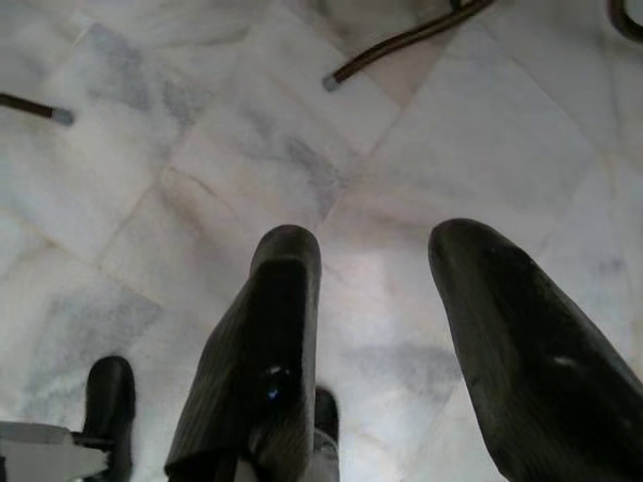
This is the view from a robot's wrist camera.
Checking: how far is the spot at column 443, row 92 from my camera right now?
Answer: That's 73 cm.
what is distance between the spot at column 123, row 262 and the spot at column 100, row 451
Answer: Looks like 28 cm.
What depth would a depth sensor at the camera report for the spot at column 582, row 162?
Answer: 72 cm from the camera.
